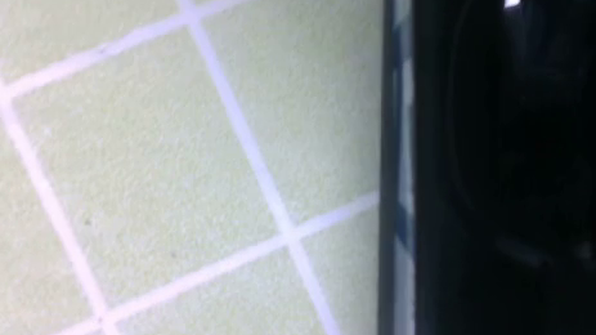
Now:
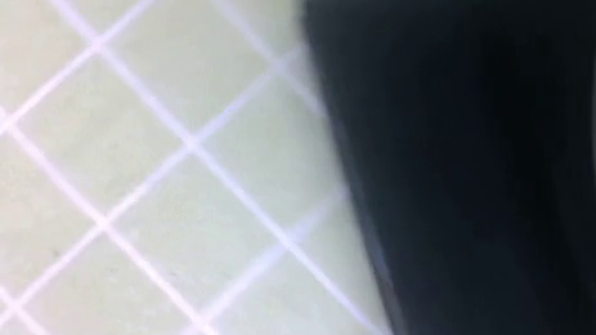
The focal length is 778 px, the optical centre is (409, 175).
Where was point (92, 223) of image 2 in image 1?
out of view
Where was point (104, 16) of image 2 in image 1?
out of view
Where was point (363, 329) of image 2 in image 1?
out of view
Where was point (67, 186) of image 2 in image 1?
out of view
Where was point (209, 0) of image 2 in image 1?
out of view
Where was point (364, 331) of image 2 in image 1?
out of view
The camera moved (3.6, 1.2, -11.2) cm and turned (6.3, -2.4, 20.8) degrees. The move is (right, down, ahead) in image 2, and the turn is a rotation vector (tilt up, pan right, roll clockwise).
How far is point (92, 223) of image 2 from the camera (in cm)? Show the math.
Match in image 1: out of view, so can't triangulate
Depth by eye ≈ 27.0 cm
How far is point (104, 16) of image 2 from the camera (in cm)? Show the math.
Match in image 1: out of view, so can't triangulate
Depth by eye ≈ 27.3 cm
